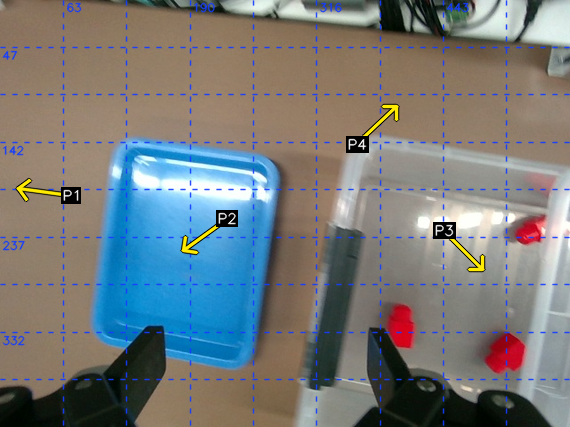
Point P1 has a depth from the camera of 22.8 in.
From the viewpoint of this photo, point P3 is 20.4 in away.
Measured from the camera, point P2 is 22.0 in away.
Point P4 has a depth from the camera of 20.6 in.
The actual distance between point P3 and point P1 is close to 30.1 in.
